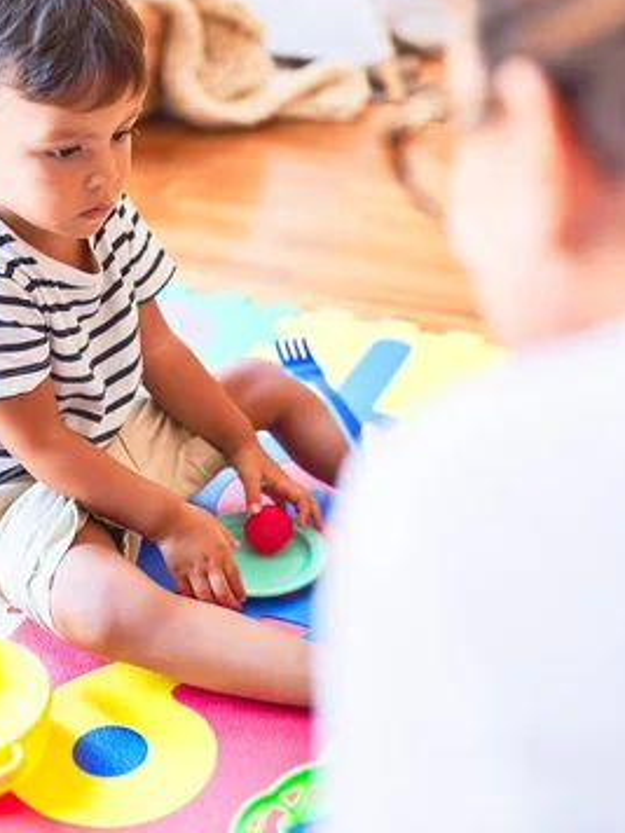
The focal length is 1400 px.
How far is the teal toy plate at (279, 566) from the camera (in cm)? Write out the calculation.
Opposite edges: (234, 556), (325, 556)
True size ≈ 7.5 cm
Apparent size = 325 - 234 = 91 px
Distance from the camera = focal length × true size / apparent size = 1400 × 7.5 / 91 = 115.4 cm
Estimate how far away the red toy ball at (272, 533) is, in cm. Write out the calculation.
Opposite edges: (269, 503), (269, 556)
True size ≈ 4.4 cm
Apparent size = 556 - 503 = 53 px
Distance from the camera = focal length × true size / apparent size = 1400 × 4.4 / 53 = 116.2 cm
